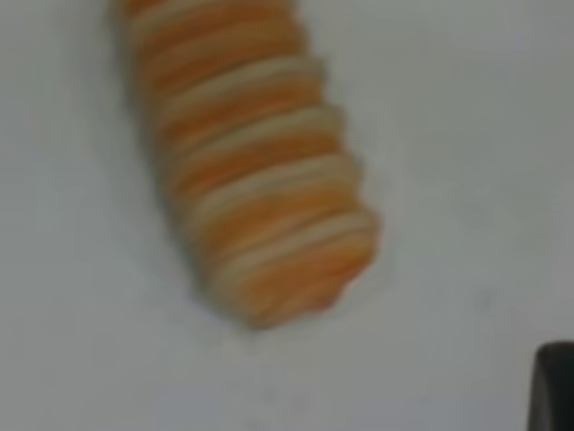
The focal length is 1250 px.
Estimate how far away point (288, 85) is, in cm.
40.1
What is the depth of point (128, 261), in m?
0.412
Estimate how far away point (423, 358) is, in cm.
42.0
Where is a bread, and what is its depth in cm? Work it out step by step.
Location: (257, 165)
Opposite edges: (151, 138), (322, 81)
Apparent span = √((322 − 151)² + (138 − 81)²) = 180 px
Physical span ≈ 5.8 cm
Depth = focal length × physical span ÷ apparent span = 1250 × 5.8 ÷ 180 = 40.3 cm
